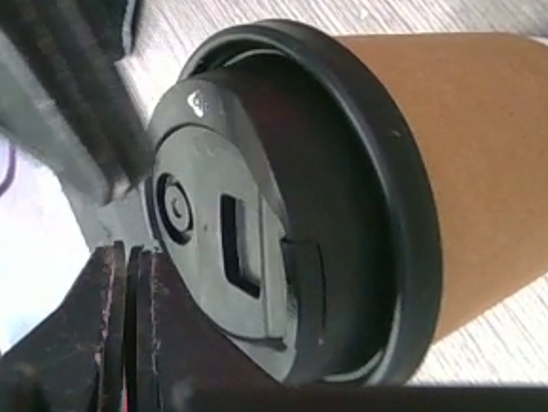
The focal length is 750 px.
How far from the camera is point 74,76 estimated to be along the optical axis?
13.9 cm

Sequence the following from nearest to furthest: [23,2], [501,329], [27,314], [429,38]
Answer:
[23,2]
[429,38]
[501,329]
[27,314]

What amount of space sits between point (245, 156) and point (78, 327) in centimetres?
6.0

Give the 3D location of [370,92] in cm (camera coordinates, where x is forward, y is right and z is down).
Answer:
(14.4, 1.8, -2.2)

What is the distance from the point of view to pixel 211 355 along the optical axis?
3.55 inches

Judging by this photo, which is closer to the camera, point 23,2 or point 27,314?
point 23,2

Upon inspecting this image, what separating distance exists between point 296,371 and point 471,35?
96 millimetres

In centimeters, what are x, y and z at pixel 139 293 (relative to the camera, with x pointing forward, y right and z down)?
(11.4, -2.1, 1.4)

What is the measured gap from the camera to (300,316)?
0.467 feet

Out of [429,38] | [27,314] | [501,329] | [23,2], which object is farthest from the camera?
[27,314]

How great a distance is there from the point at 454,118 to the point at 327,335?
5.1cm

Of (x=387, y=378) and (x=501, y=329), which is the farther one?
(x=501, y=329)

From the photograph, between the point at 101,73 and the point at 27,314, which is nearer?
the point at 101,73

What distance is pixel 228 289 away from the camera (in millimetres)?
163

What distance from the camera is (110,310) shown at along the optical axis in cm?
10.4

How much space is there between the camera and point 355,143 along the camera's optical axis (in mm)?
143

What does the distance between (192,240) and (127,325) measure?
76mm

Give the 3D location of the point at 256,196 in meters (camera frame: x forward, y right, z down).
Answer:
(0.146, -0.004, -0.002)

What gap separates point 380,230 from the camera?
14.3 centimetres

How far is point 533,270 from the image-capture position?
180 millimetres

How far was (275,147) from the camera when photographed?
0.140 m
